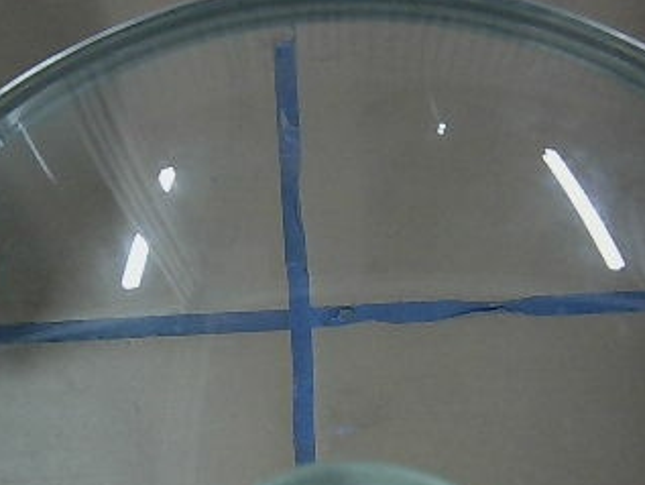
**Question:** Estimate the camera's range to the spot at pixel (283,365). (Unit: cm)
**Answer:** Approximately 44.8 cm.

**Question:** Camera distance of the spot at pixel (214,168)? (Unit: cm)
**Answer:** Roughly 43.9 cm from the viewpoint.

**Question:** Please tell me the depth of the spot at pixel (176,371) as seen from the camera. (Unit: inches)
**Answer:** That's 17.6 in.

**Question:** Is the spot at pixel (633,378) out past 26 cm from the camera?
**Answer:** Yep.

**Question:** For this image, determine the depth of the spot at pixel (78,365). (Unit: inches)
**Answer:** Maybe 17.5 in.

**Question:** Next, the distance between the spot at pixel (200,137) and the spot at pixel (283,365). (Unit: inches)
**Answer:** About 4.5 in apart.

